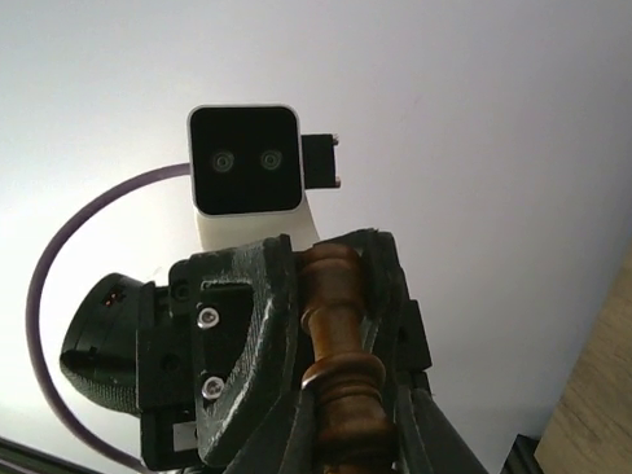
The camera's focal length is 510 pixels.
What is the distance between the camera and the spot at pixel (299, 235)?
Answer: Its depth is about 20.3 cm.
I want to know how far the spot at pixel (545, 277) is from the camera.
Answer: 66.3 cm.
Camera distance of the spot at pixel (592, 161)?
Answer: Depth: 63.7 cm.
Compared with the spot at pixel (183, 448), is the spot at pixel (112, 399) closer to the camera? Write 1 for yes and 0 for no.
Answer: 0
